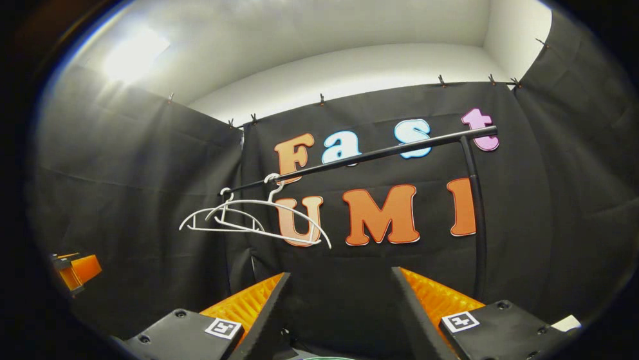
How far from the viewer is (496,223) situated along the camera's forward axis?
2.385 feet

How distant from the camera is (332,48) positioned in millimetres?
2226

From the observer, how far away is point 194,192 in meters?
1.130

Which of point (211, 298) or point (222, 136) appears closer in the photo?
point (211, 298)

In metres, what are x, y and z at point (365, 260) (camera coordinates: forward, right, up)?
(0.989, 0.235, -0.480)

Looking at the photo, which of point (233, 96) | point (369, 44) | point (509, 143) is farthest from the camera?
point (233, 96)

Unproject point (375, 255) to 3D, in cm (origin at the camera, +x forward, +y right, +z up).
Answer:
(97.0, 28.4, -44.5)

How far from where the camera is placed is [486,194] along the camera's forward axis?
0.789 m

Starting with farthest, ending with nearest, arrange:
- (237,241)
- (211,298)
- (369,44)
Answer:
(369,44)
(237,241)
(211,298)

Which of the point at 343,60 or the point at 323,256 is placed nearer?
the point at 323,256

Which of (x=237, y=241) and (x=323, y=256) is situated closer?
(x=323, y=256)

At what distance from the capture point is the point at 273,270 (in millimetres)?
1239

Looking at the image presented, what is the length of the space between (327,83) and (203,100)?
7.677 ft

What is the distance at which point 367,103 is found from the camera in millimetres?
1233

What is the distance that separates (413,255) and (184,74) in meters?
3.541

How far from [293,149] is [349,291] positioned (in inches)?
41.57

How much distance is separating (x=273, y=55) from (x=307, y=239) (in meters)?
2.623

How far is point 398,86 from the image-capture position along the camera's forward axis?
1248 mm

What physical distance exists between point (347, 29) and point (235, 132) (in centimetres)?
194.1

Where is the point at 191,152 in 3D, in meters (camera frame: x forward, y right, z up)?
(1.180, -0.860, 0.213)

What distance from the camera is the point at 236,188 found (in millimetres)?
806

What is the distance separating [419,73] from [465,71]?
56.6 centimetres

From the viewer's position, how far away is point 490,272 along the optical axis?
0.673 meters
